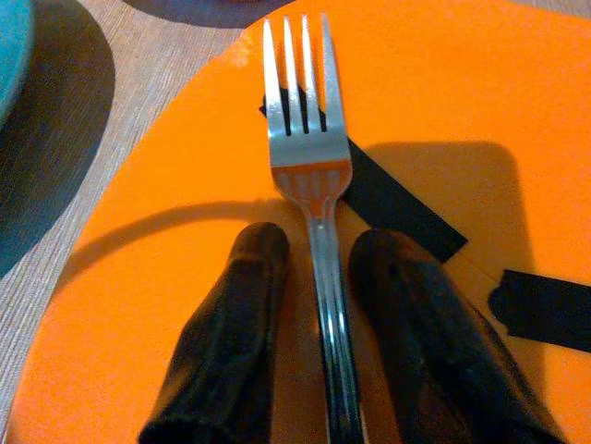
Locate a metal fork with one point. (308, 177)
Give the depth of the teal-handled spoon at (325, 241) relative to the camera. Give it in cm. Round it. This image doesn't seem to have a teal-handled spoon in it.
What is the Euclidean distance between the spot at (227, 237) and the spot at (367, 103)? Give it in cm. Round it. Somewhere around 6 cm.
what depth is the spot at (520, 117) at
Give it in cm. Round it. I'd estimate 12 cm.
